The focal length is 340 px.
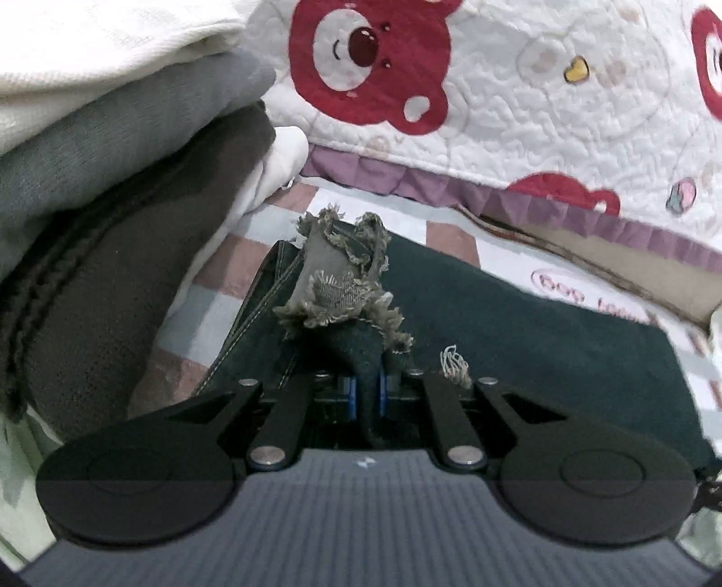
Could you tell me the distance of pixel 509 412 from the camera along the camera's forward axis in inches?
2.96

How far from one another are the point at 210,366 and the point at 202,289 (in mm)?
83

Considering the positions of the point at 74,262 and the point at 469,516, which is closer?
the point at 469,516

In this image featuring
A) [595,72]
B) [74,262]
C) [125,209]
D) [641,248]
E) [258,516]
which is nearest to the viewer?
[258,516]

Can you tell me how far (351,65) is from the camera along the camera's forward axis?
359 millimetres

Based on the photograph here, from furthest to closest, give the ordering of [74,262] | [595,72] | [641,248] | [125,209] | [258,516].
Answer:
[641,248] > [595,72] > [125,209] > [74,262] > [258,516]

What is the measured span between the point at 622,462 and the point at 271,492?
7.1 centimetres

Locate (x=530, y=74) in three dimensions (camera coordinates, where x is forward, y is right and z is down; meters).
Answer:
(0.323, 0.210, -0.262)

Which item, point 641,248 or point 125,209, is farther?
point 641,248

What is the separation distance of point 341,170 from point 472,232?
0.185 meters

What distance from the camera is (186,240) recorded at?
0.582ft

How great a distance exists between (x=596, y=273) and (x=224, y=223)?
542mm

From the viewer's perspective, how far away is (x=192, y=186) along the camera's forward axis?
0.607ft

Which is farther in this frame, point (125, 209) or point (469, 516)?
point (125, 209)

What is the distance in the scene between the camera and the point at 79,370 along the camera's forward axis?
101 mm

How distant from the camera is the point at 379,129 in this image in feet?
1.314

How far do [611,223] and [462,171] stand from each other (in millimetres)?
260

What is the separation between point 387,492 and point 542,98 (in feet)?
1.498

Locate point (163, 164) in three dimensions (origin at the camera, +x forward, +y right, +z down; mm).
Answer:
(165, -118, -71)

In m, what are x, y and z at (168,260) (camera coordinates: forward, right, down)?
(0.162, -0.106, -0.013)

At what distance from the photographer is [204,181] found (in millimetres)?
196

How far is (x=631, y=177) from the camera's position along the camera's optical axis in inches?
14.34

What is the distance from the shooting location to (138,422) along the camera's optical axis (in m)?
0.063
